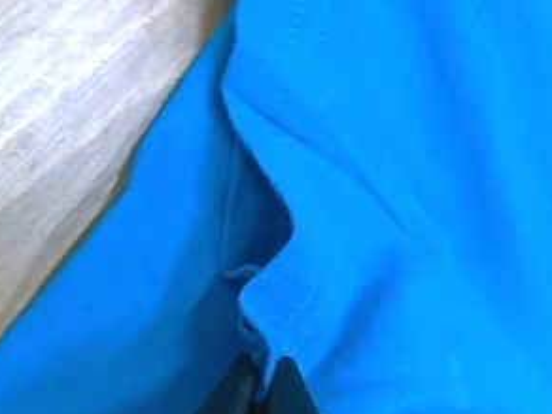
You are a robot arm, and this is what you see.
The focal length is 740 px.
nearer the camera? the surface at (61,227) or the surface at (424,80) Answer: The closer one is the surface at (61,227).
Say which is more distant from the camera: the surface at (526,284) or the surface at (214,104). Answer: That's the surface at (526,284).
Find the depth of the surface at (292,118). Report lengths in millimeters. Answer: Depth: 171 millimetres.
